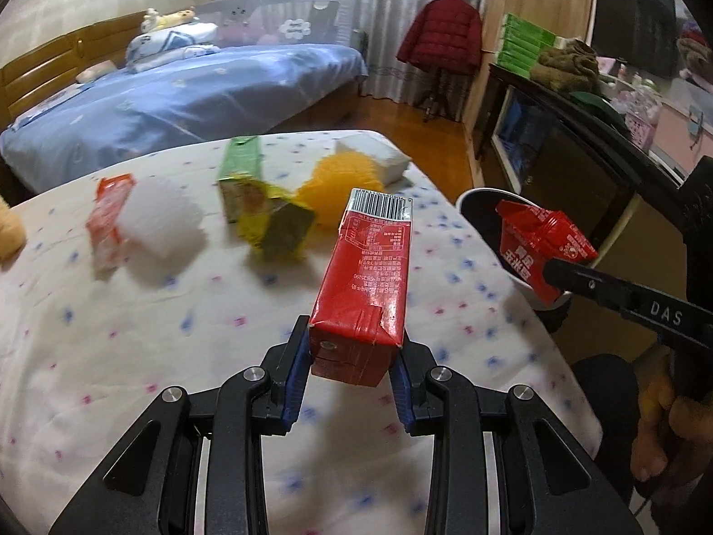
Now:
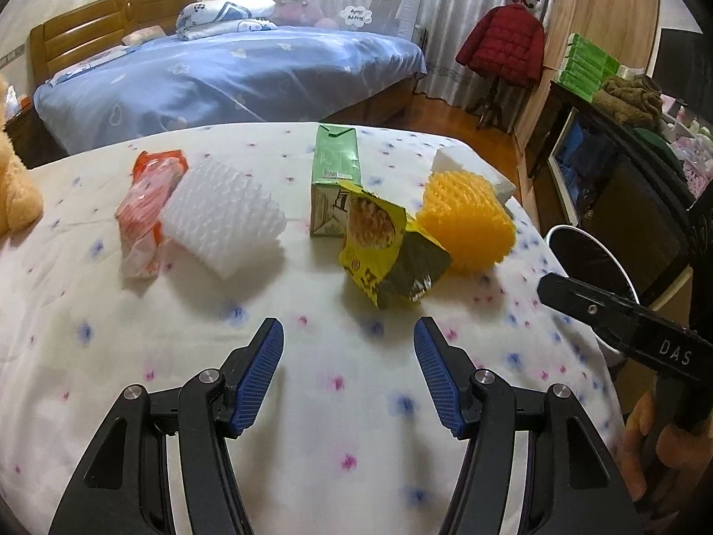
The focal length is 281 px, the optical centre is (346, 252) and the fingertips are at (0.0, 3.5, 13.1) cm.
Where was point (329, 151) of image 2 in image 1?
[235, 156]
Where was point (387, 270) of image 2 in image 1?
[264, 229]
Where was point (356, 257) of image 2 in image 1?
[245, 225]
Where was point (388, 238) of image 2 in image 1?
[262, 207]
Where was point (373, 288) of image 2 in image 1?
[258, 245]
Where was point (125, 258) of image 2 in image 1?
[94, 256]
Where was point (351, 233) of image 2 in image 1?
[243, 211]
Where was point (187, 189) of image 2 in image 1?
[136, 201]
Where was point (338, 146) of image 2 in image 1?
[242, 152]
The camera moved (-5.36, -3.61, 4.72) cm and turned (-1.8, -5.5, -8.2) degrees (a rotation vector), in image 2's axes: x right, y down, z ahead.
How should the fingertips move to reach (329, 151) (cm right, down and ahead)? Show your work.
In image 1: (235, 156)
Lens distortion: too large to triangulate
Depth by eye ≈ 19.5 cm
Right of the camera ≈ -1.2 cm
Down from the camera ≈ -7.3 cm
Offset = (right, down, depth) - fingertips = (-1.2, -7.3, 19.5) - (0.0, 3.5, 13.1) = (-1.2, -10.8, 6.4) cm
Would the fingertips close on that exact spot? no
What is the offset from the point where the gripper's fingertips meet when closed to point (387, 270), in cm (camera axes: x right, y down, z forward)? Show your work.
In image 1: (264, 229)
Lens distortion: small
Without the rotation = (264, 229) rotated by (1.8, 5.5, 8.2) degrees = (297, 211)
Disparity in x = 297 - 387 = -90 px
Pixels from centre = 297 - 346 = -49 px
Depth = (focal length · move right - pixels from centre · move ahead) / disparity = (281 · (-5.36) - (-49) · 4.72) / (-90) = (-1506.16 - (-231.28)) / (-90) = -1274.88 / (-90) = 14.2 cm
Right of the camera = (x - centre x) · depth / focal length = (387 - 346) · 14.2 / 281 = 2.1 cm
Down from the camera = (y - centre y) · depth / focal length = (270 - 252) · 14.2 / 281 = 0.9 cm
Offset = (right, down, depth) - fingertips = (2.1, 0.9, 14.2) - (0.0, 3.5, 13.1) = (2.1, -2.6, 1.1) cm
Would the fingertips close on that exact spot? no
